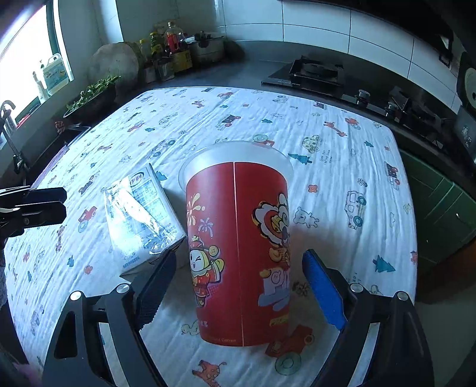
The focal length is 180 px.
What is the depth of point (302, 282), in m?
0.137
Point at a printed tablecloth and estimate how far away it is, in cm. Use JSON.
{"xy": [327, 143], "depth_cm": 24.5}
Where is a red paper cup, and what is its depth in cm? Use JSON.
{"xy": [241, 247], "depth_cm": 9.1}
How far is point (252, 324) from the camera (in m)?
0.077
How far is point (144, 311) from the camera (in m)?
0.065
